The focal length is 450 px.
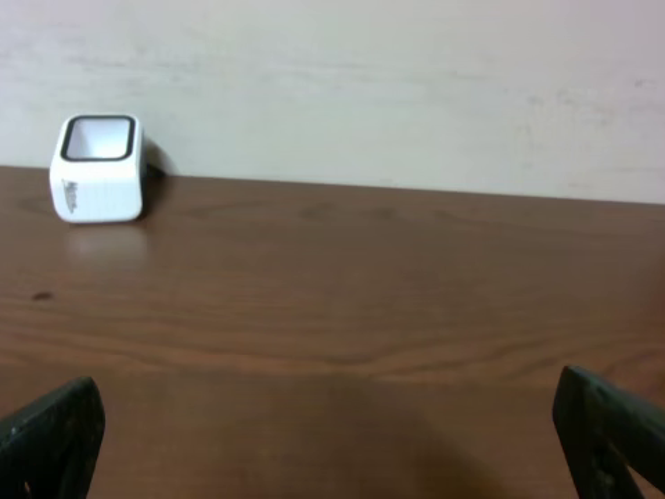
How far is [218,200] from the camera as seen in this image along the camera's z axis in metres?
0.545

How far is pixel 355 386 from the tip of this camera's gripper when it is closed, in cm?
23.0

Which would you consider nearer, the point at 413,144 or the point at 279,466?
the point at 279,466

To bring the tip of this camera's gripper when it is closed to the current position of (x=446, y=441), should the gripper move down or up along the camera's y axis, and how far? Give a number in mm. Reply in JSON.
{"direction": "down", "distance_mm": 87}

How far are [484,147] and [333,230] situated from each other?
0.786 feet

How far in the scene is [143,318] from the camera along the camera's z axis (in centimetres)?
35.7

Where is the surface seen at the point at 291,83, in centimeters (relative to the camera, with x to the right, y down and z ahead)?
(-4.9, -19.8, 53.6)

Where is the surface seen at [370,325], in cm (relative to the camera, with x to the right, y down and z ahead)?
(3.1, 6.3, 37.5)

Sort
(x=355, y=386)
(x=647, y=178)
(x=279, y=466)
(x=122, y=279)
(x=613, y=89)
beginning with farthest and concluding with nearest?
(x=647, y=178), (x=613, y=89), (x=122, y=279), (x=355, y=386), (x=279, y=466)

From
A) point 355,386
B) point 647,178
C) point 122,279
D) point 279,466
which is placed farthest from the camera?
point 647,178

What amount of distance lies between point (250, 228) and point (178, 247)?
0.082m

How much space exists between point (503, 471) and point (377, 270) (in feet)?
0.703

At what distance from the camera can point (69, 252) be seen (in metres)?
0.424

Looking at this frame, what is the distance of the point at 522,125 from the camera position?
573 millimetres

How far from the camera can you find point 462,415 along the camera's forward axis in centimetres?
30.3

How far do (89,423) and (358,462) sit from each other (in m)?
0.212

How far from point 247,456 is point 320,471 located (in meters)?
0.044

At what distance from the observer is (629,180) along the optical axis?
2.033ft

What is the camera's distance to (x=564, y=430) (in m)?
0.092

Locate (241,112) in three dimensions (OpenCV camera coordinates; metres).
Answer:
(-0.112, -0.169, 0.552)

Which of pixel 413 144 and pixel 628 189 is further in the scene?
pixel 628 189

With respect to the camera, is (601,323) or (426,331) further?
(601,323)

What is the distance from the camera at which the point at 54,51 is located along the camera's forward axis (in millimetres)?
510

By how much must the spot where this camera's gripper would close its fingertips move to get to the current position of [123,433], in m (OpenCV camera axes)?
(-0.123, 0.077, 0.173)

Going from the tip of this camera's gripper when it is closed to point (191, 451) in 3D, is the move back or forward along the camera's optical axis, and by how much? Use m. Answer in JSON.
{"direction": "forward", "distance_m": 0.167}

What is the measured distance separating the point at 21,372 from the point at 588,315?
458 mm

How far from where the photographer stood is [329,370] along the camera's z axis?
326 millimetres
